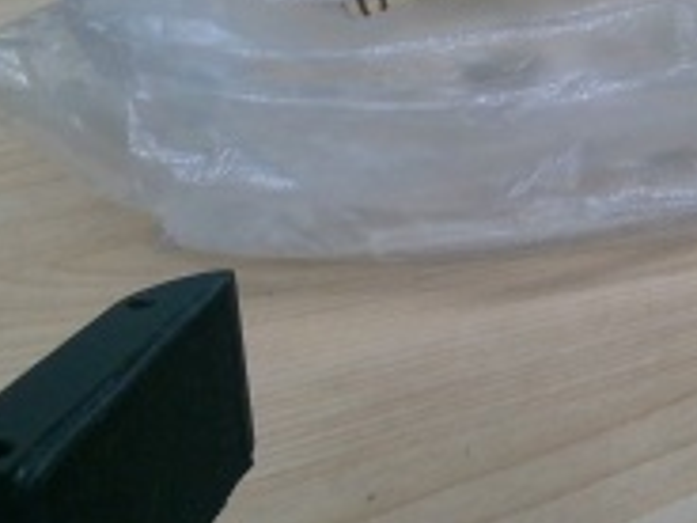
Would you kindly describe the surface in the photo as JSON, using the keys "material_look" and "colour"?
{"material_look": "wood grain", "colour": "light brown"}

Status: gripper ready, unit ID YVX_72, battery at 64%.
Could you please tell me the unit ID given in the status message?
YVX_72

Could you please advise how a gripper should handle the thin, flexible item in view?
Pinch a loose fold of the plastic gently and lift it slowly so that it doesn't tear or slip.

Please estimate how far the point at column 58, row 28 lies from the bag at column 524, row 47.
13.2 cm

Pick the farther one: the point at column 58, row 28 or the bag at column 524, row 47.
The point at column 58, row 28

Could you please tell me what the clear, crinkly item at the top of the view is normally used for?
It is normally used for holding, wrapping or protecting other items.

